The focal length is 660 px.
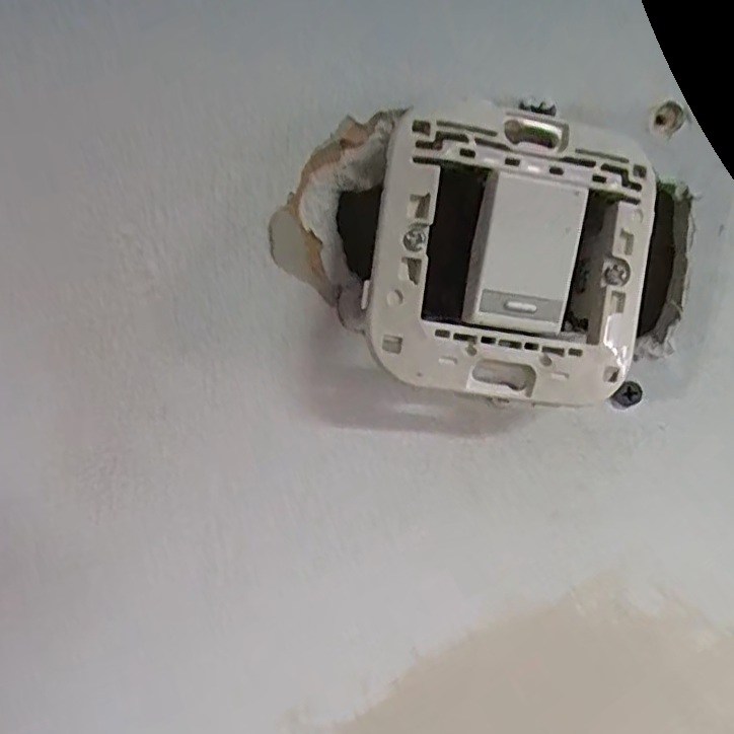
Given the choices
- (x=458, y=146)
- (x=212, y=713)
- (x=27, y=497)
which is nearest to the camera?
(x=458, y=146)

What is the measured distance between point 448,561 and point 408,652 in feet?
0.124

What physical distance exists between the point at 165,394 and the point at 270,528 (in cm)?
5.2

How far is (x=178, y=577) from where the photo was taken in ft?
0.687

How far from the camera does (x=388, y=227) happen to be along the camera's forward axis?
156 millimetres

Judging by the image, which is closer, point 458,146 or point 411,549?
point 458,146

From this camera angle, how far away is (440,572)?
0.212 m

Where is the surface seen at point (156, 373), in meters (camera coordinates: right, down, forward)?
(-0.061, 0.002, 0.191)

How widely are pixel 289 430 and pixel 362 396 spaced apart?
2.4 centimetres

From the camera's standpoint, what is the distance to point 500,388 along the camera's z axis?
16.5 cm

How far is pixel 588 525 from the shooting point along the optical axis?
0.677 ft

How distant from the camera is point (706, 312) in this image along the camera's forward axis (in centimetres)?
18.6

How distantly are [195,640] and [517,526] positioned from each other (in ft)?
0.368

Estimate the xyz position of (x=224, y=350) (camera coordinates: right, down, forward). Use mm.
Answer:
(-41, -5, 189)

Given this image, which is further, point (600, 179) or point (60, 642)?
point (60, 642)

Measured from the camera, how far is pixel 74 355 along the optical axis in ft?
0.620

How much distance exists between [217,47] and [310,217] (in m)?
0.055

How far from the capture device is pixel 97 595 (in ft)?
0.688

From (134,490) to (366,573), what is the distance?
0.077 m

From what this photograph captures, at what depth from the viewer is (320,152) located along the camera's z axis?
168mm

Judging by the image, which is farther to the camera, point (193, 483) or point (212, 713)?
point (212, 713)

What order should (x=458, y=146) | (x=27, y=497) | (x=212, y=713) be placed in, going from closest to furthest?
(x=458, y=146)
(x=27, y=497)
(x=212, y=713)

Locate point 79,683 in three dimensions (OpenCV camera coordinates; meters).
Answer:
(-0.096, 0.106, 0.221)
